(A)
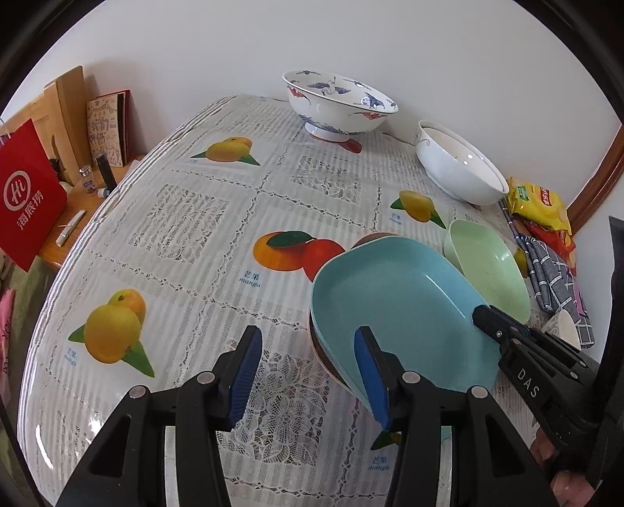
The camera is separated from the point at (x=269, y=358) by 6 in.
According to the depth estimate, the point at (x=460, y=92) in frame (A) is 12 in from the camera.
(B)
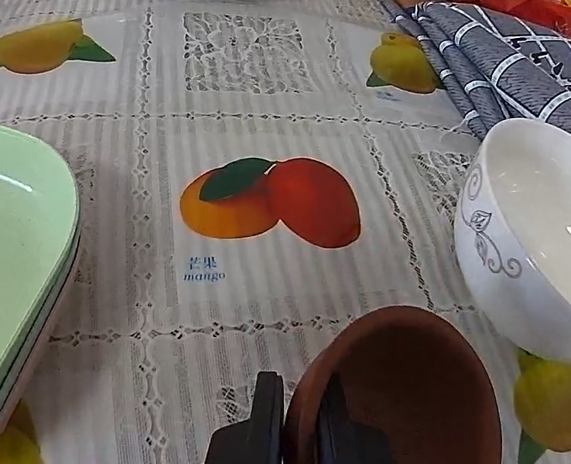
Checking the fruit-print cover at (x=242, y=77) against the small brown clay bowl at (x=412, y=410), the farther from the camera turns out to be the fruit-print cover.
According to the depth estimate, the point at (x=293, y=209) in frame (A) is 9 in from the camera.
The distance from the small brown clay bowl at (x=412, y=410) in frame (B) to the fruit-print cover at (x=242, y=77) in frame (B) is 8 in.
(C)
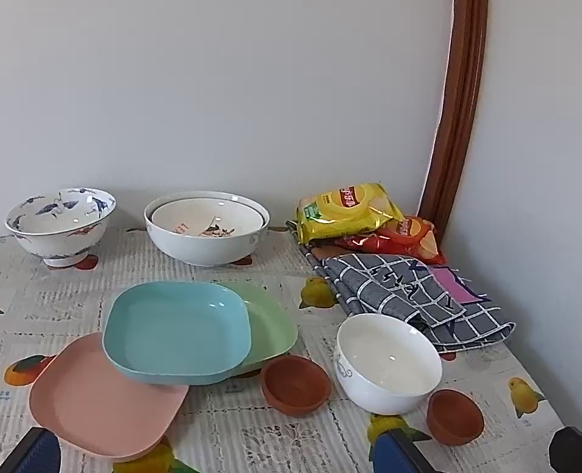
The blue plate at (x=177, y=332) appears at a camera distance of 14 in.
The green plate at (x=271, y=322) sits 18 in from the camera.
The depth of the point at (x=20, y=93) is 19 in.
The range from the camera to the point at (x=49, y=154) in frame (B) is 6 in.
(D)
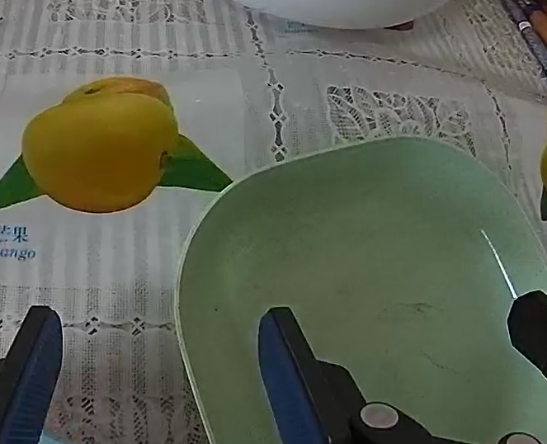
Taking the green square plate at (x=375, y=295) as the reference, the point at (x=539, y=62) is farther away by 4 in.
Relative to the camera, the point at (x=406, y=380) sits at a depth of 7 in.
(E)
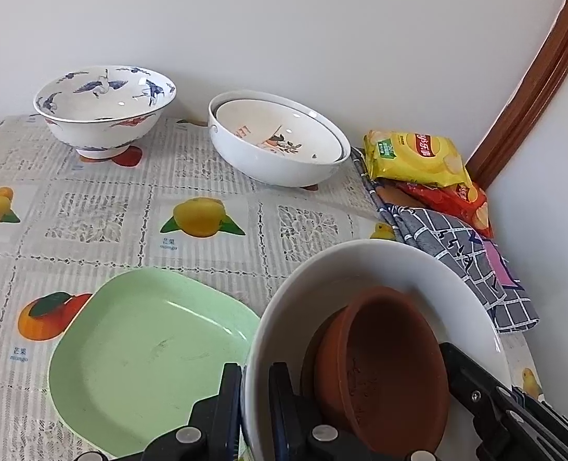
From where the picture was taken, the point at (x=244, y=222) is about 14 in away.
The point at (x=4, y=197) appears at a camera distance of 10 in.
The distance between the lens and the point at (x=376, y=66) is 19 in.
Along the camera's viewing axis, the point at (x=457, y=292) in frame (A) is 7 in out.
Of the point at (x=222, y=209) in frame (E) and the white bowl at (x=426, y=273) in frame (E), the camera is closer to the white bowl at (x=426, y=273) in frame (E).
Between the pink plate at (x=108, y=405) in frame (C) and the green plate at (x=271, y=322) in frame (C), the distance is 9 in.
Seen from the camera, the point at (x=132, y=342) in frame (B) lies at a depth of 7 in.
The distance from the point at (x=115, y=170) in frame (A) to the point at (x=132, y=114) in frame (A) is 6 in.
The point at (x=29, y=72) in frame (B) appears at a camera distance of 9 in.
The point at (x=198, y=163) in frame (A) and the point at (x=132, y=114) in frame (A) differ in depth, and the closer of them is the point at (x=198, y=163) in frame (A).
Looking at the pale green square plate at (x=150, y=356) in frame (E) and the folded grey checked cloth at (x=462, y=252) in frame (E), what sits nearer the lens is the pale green square plate.
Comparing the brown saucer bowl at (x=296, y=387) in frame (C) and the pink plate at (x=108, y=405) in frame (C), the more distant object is the brown saucer bowl.
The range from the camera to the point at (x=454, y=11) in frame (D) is 11 in.
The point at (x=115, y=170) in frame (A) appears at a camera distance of 17 in.
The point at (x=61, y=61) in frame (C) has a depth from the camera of 20 in.
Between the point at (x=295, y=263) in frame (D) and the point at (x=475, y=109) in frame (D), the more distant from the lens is the point at (x=475, y=109) in frame (D).
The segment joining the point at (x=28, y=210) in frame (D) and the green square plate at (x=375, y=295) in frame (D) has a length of 5 in.
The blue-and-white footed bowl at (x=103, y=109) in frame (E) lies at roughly 15 in from the camera.
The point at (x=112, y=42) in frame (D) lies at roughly 8 in from the camera.
